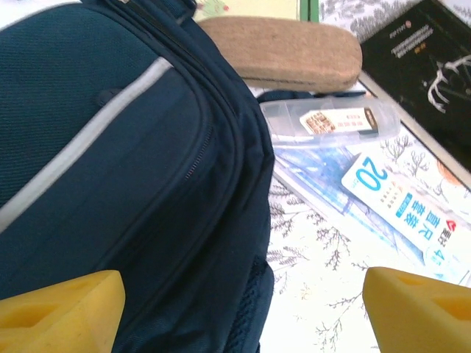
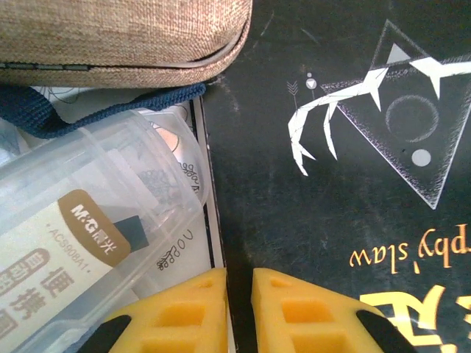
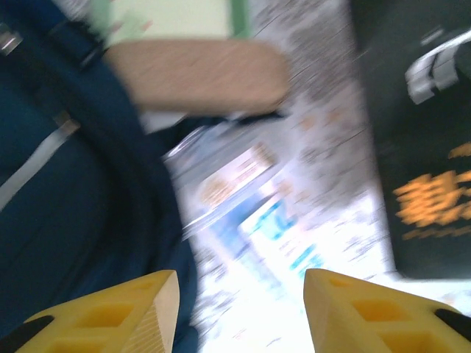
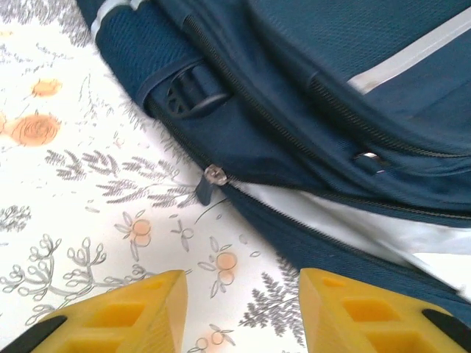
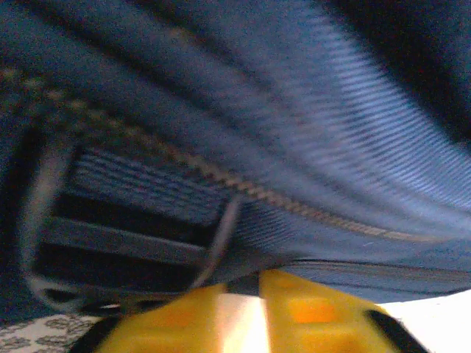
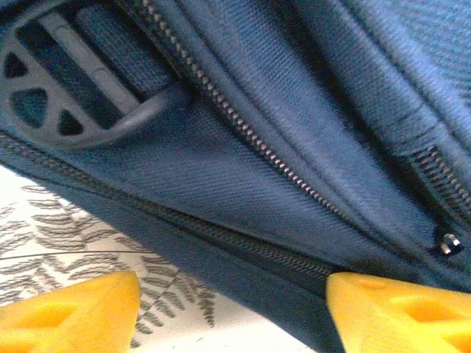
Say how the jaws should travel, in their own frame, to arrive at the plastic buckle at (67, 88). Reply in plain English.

Roughly 0.042 m to the left, 0.061 m up and 0.001 m forward.

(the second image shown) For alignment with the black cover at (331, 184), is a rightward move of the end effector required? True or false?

True.

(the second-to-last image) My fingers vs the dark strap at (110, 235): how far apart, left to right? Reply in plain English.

Around 0.027 m to the left.

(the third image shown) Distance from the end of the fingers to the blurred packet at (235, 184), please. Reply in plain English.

Close to 0.165 m.

